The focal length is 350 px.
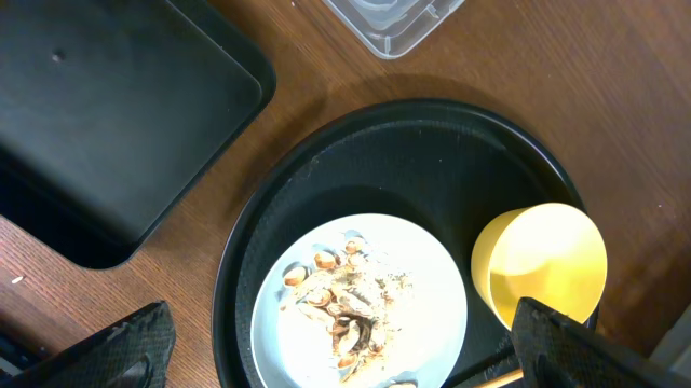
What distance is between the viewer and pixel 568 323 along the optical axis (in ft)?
0.248

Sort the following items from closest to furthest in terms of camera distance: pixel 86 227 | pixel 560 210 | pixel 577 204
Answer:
pixel 86 227, pixel 560 210, pixel 577 204

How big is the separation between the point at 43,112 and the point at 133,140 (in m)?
0.061

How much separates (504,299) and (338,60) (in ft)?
0.886

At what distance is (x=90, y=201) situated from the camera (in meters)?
0.257

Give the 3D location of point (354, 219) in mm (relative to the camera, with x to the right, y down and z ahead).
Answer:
(7, 21, 294)

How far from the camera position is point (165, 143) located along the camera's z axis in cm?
26.7

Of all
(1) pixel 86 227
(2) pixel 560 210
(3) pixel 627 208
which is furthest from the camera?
(3) pixel 627 208

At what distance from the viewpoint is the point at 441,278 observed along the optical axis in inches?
12.60

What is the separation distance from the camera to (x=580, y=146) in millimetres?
361

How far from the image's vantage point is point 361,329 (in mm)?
303

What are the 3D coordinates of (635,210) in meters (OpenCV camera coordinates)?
(0.319, 0.018, 0.382)

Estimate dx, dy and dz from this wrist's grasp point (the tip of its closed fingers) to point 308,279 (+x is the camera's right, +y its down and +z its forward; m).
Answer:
(-0.031, 0.037, 0.197)

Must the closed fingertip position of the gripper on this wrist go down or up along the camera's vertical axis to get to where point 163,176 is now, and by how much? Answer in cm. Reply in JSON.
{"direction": "up", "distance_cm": 4.8}

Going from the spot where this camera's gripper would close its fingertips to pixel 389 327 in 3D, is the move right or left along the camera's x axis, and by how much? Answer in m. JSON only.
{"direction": "right", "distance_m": 0.039}

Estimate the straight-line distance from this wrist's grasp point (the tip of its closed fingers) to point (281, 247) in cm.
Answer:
20.4

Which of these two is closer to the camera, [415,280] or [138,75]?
[138,75]

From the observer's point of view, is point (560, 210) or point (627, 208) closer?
point (560, 210)

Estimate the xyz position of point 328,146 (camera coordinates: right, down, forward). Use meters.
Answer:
(-0.015, -0.041, 0.295)

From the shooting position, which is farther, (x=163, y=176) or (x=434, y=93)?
(x=434, y=93)

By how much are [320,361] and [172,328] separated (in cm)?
23.4

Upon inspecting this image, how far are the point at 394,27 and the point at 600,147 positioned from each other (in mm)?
254

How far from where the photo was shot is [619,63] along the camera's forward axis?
1.205 feet

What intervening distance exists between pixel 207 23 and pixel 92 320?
0.794 feet

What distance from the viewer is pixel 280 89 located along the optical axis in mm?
287

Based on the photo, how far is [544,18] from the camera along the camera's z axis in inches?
13.51

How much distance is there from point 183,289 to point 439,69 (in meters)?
0.290
